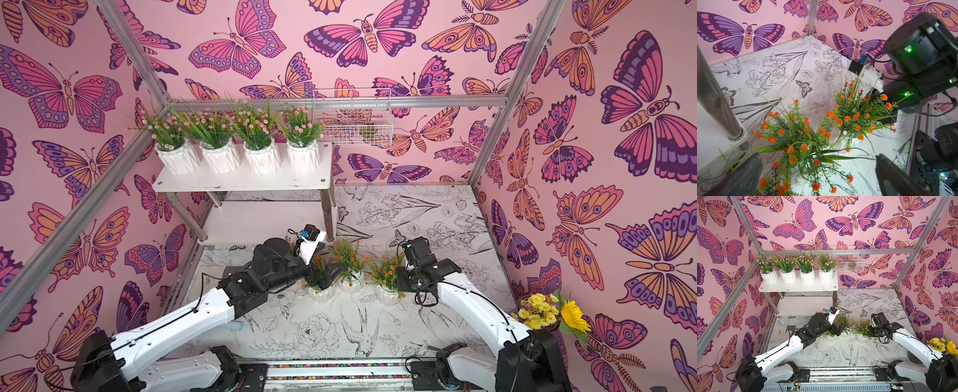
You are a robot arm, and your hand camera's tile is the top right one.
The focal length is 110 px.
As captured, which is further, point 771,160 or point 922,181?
point 922,181

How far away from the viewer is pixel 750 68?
43.9cm

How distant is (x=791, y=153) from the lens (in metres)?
0.155

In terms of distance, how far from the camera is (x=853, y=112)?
259 millimetres

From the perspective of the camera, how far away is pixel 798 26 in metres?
0.659

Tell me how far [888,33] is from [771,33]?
55.9 centimetres

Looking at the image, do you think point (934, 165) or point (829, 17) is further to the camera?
point (829, 17)

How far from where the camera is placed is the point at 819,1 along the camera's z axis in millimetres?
635

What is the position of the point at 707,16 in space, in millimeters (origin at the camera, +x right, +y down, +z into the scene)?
(-395, -252, 340)

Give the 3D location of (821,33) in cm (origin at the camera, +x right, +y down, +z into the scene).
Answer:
(-4.4, -39.2, 72.5)

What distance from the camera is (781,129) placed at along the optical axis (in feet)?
0.566

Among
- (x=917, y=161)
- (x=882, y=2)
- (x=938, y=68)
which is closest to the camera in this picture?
(x=938, y=68)

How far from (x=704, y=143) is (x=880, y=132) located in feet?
1.545

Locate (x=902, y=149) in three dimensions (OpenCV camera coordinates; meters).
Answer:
(0.244, 0.158, 0.403)

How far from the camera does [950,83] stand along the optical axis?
0.196m

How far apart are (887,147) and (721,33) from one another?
69.8cm

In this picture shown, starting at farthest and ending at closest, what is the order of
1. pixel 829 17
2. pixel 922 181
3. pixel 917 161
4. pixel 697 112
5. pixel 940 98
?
pixel 829 17, pixel 940 98, pixel 917 161, pixel 922 181, pixel 697 112

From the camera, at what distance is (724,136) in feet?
0.729

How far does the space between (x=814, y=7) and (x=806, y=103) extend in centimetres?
56.8

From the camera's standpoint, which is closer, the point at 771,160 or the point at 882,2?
the point at 771,160

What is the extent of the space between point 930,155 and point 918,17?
359mm

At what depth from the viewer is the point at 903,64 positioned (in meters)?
0.197

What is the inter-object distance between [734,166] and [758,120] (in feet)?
0.372
